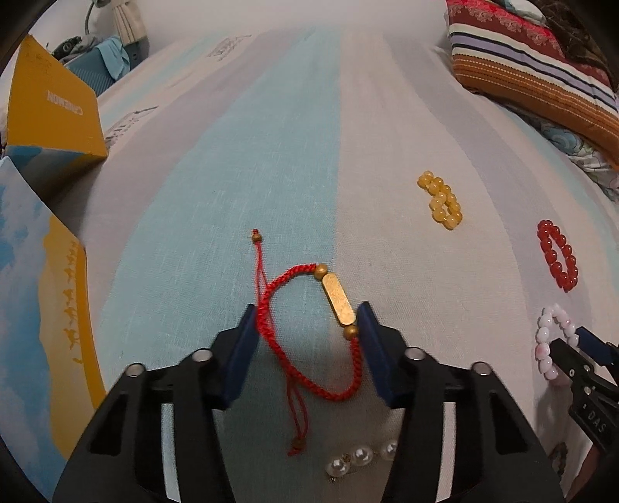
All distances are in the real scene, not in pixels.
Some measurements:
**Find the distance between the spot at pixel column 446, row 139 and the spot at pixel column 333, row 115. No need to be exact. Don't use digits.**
One hundred forty-two millimetres.

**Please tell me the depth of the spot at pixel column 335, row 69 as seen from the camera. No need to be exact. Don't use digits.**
Three hundred seventy-five millimetres.

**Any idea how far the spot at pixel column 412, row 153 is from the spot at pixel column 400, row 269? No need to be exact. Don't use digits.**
One hundred thirty-six millimetres.

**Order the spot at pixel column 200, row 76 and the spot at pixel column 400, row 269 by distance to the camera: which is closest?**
The spot at pixel column 400, row 269.

